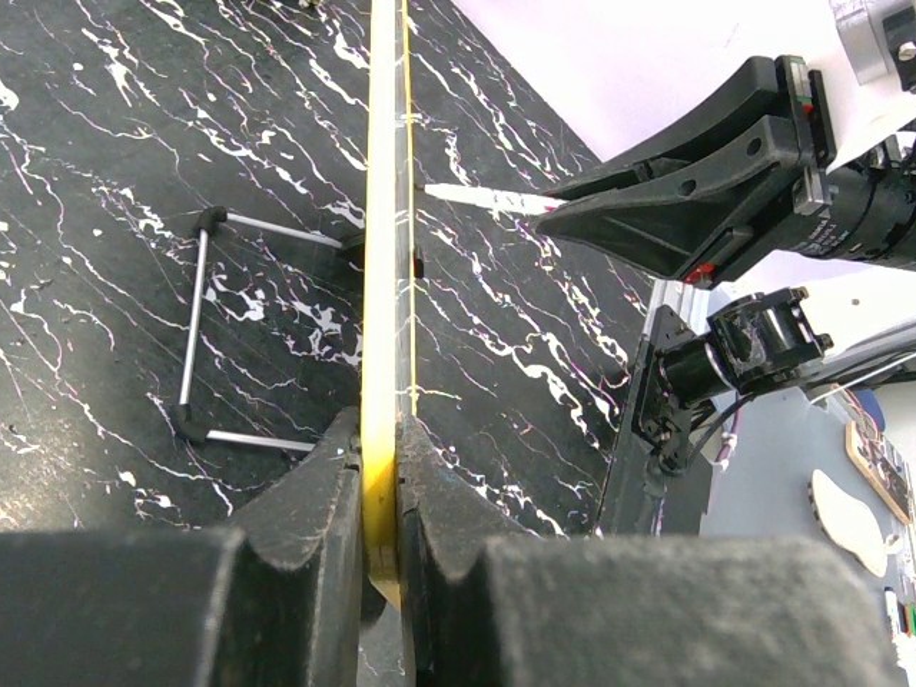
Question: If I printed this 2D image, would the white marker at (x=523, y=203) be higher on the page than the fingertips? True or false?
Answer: True

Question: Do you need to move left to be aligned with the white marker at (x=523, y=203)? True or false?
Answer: False

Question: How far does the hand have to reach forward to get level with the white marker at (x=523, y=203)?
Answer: 19.1 centimeters

